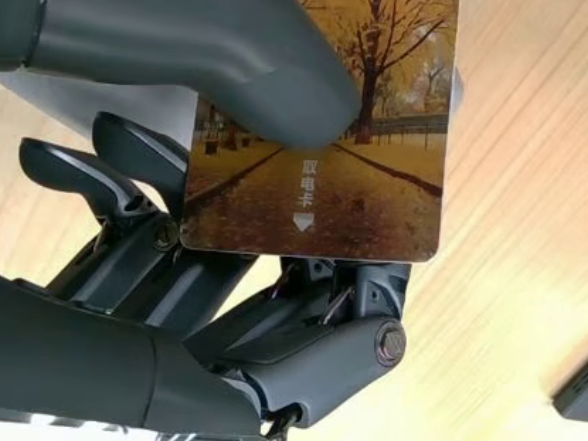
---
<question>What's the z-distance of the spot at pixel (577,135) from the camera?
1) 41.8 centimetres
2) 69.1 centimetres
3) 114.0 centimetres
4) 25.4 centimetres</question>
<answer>4</answer>
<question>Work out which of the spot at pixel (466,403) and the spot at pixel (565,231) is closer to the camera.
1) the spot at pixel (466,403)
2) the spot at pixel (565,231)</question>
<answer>2</answer>
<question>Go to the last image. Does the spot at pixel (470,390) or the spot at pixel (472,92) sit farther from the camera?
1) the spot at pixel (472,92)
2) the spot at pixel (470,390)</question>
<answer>2</answer>
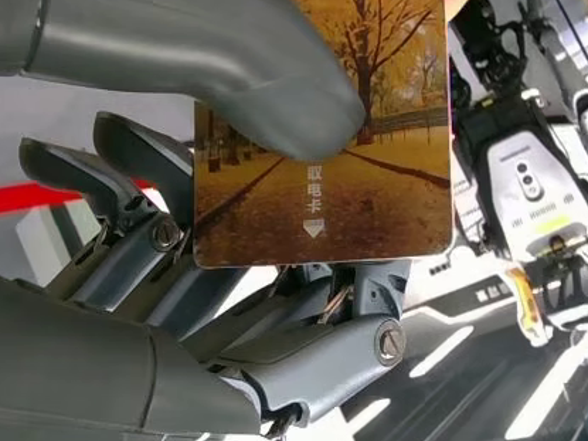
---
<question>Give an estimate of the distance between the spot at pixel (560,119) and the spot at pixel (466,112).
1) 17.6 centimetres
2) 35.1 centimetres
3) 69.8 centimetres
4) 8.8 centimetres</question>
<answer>2</answer>
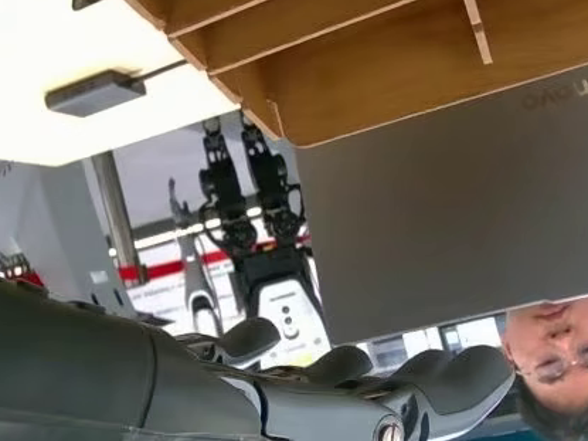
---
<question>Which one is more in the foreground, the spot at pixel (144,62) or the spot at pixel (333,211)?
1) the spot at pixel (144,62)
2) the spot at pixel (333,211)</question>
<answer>2</answer>
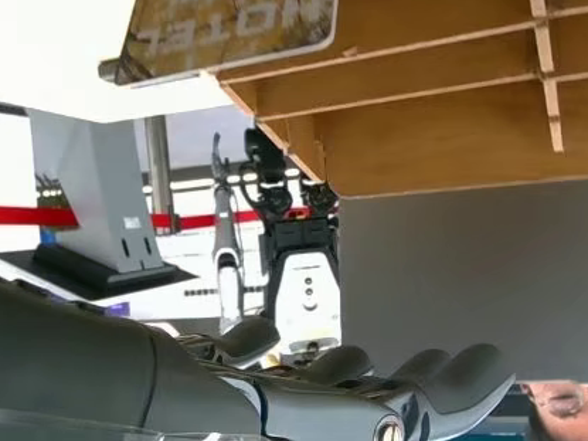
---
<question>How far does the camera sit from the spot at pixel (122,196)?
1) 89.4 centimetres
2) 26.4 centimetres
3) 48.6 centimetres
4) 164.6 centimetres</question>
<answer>4</answer>
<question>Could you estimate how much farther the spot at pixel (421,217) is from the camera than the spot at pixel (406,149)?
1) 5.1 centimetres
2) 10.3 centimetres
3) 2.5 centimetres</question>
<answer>2</answer>
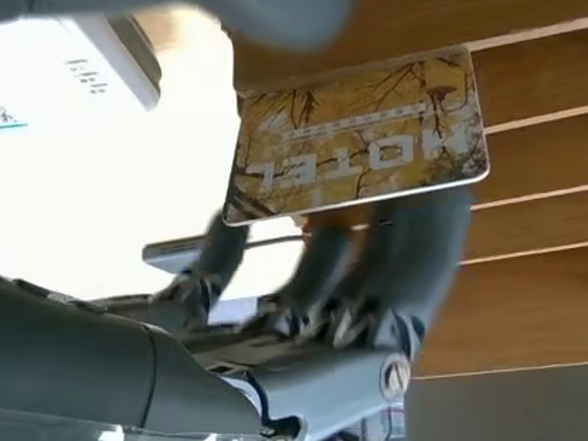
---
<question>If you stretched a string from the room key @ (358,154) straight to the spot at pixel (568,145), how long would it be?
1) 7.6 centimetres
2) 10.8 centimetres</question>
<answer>1</answer>
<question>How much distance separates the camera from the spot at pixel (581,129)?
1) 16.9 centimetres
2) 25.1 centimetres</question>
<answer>1</answer>
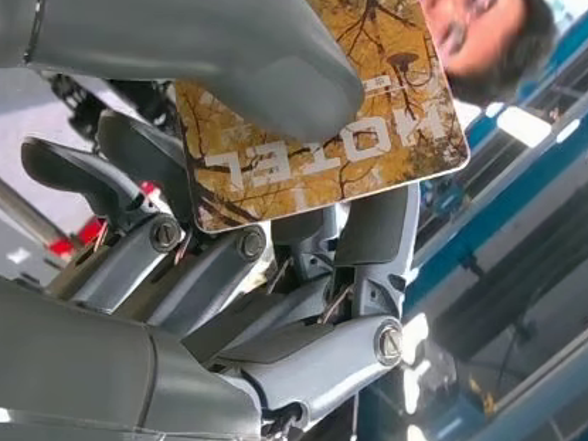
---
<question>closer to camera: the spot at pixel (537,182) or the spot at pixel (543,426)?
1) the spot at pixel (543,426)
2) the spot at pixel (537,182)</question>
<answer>1</answer>
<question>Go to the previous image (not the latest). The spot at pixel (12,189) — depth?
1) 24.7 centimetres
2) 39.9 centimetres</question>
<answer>2</answer>
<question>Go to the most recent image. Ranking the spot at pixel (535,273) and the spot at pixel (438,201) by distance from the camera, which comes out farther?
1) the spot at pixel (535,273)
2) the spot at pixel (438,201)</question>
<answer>2</answer>
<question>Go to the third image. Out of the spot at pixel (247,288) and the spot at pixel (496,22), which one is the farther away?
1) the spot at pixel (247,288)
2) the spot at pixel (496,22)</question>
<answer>1</answer>
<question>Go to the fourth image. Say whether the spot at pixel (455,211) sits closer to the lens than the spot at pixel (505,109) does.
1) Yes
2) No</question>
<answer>2</answer>
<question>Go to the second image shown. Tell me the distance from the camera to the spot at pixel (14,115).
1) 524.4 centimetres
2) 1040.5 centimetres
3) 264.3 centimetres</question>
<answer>3</answer>
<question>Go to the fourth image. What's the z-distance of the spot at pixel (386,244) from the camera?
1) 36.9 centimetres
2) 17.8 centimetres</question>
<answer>1</answer>
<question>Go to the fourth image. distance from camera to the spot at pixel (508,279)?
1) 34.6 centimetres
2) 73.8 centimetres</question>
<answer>1</answer>
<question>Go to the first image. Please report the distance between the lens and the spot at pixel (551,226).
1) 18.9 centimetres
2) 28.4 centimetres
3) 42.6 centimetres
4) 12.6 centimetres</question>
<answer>2</answer>
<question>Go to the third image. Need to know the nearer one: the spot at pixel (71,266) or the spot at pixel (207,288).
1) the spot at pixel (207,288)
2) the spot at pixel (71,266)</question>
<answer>2</answer>
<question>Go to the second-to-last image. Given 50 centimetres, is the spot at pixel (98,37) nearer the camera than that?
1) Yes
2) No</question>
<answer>1</answer>
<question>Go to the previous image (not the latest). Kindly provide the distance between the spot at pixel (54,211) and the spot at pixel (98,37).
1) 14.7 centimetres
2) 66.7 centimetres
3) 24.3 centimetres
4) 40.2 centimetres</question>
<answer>3</answer>
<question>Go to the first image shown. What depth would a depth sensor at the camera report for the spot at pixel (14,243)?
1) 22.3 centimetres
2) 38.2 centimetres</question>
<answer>1</answer>
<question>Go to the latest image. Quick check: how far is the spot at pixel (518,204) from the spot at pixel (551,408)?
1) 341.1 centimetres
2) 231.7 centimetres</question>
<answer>2</answer>
